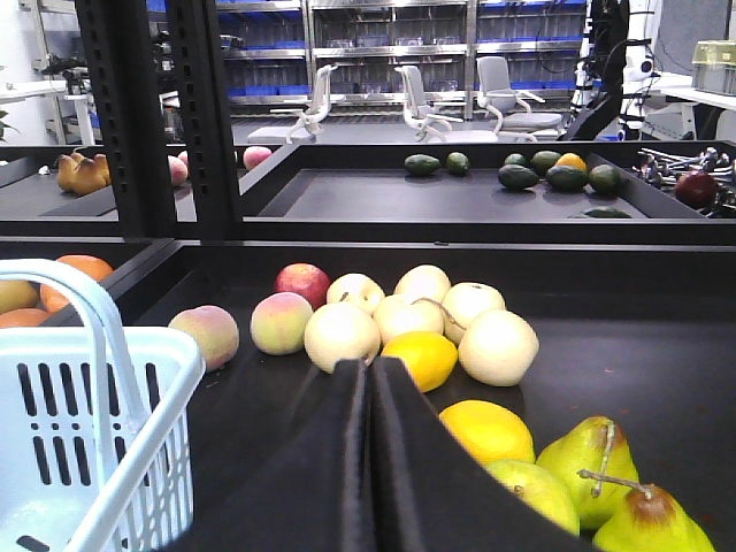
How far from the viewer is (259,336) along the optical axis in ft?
2.22

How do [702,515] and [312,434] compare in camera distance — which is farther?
[702,515]

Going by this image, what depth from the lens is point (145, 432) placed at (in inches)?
12.54

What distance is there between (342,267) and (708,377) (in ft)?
1.59

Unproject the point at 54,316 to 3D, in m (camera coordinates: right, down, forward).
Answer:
(-0.358, 0.067, 0.663)

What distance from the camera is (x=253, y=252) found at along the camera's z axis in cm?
86.5

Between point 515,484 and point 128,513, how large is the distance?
24.7 centimetres

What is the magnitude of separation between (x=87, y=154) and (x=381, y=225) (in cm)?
116.8

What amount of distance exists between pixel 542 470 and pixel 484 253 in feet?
1.48

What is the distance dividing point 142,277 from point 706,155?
1.37 meters

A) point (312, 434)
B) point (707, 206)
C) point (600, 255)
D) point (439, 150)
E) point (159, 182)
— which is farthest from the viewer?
point (439, 150)

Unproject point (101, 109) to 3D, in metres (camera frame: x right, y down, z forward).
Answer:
(-0.390, -0.221, 0.852)

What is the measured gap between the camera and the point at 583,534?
41.9 centimetres

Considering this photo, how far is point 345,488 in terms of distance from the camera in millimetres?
72

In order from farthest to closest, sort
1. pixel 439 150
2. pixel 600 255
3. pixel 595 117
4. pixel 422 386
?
pixel 595 117 > pixel 439 150 > pixel 600 255 > pixel 422 386

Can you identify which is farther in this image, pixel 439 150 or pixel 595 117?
pixel 595 117

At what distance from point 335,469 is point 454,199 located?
125.5 centimetres

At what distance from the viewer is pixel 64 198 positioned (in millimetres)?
1416

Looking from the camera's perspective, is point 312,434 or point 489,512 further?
point 312,434

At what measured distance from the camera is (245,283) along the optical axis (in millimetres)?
885

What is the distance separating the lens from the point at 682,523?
1.134ft

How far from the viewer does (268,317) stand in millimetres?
673

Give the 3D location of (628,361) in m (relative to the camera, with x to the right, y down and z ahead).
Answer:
(0.303, 0.119, 0.659)
